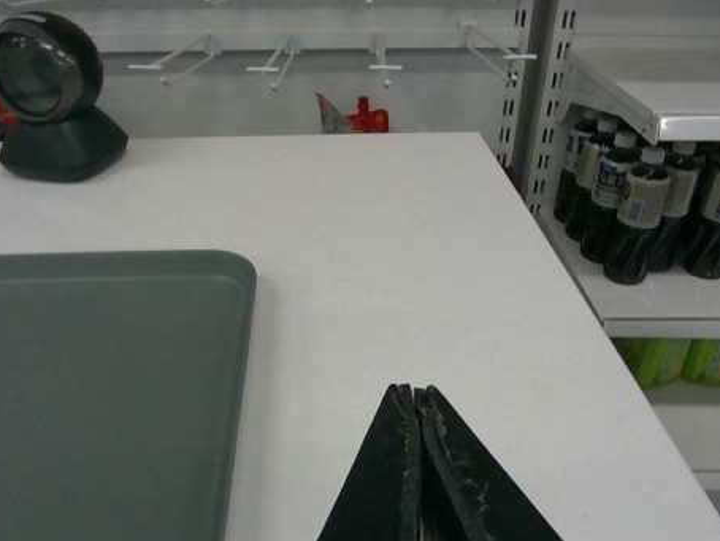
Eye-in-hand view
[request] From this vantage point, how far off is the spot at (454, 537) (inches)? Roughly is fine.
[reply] 3 inches.
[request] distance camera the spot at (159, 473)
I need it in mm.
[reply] 285 millimeters.
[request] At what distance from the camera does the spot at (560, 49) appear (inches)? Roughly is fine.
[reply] 41 inches.
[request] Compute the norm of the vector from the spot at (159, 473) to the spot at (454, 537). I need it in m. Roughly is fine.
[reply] 0.24 meters.
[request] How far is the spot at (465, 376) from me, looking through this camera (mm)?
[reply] 351 millimeters.
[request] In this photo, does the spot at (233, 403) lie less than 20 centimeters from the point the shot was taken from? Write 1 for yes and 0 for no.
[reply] 0
